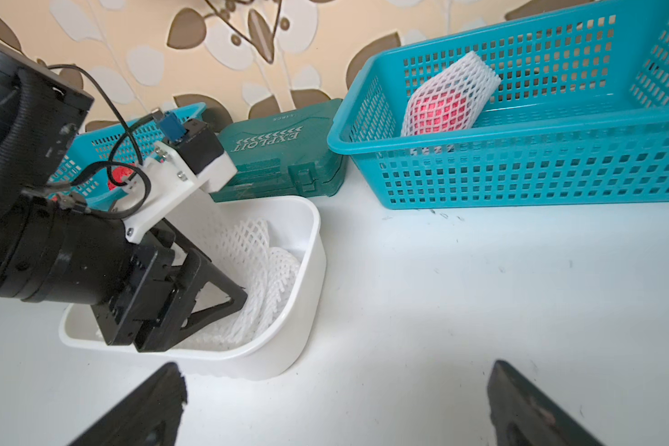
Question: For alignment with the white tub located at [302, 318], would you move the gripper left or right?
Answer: left

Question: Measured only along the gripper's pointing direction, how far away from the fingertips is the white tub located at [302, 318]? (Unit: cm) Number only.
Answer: 12.9

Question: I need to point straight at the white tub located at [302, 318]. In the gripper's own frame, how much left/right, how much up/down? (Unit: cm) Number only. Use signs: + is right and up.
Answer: [-2.5, -10.6]

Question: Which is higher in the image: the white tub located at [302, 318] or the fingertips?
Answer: the white tub located at [302, 318]

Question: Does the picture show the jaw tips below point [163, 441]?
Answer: no

